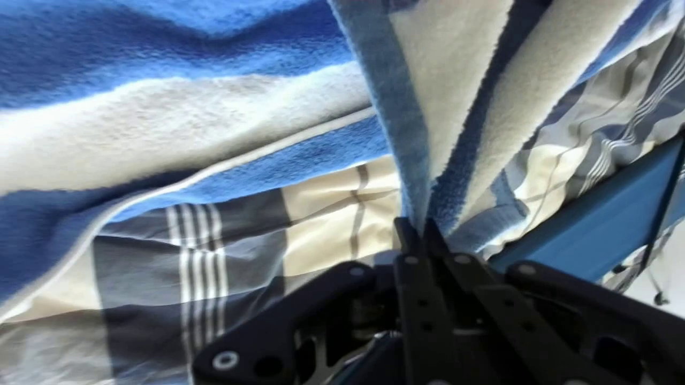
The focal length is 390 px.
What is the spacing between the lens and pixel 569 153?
48.9cm

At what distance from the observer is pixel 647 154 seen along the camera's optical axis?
64.1 cm

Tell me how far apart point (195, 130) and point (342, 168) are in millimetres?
108

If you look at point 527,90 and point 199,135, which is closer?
point 527,90

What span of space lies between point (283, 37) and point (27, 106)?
12.2 centimetres

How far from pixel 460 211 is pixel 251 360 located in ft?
0.35

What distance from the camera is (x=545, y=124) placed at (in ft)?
1.34

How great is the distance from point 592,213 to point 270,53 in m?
0.65

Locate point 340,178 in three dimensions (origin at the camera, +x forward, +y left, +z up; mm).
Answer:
(327, 4, 13)

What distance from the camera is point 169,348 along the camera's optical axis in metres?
0.35

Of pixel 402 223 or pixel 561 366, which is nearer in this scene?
pixel 561 366

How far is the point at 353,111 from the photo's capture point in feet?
0.89

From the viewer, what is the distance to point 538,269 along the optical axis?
11.9cm

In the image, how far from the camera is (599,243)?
0.77 metres

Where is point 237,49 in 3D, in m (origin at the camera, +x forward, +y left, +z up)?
(0.199, 0.055, 0.074)

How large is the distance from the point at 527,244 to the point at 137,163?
590 mm

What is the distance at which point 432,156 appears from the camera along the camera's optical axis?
0.15 metres

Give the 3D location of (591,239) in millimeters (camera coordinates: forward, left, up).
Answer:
(733, -460, -84)

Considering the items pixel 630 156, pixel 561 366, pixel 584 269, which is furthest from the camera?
pixel 584 269

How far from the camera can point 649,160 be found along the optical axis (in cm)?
64.4

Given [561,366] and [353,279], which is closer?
[561,366]

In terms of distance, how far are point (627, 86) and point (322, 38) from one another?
410mm

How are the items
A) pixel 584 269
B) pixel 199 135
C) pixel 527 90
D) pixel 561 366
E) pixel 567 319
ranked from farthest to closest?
pixel 584 269 > pixel 199 135 > pixel 527 90 > pixel 567 319 > pixel 561 366
